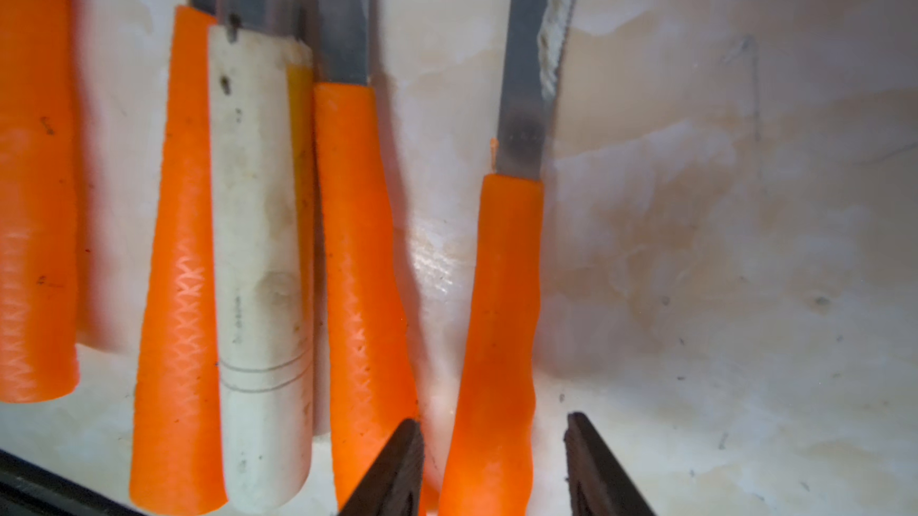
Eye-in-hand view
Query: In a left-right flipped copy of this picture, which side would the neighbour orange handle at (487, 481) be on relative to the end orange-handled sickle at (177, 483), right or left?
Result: Left
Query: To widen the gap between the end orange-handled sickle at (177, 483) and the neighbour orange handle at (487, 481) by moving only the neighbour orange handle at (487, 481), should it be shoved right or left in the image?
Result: Right
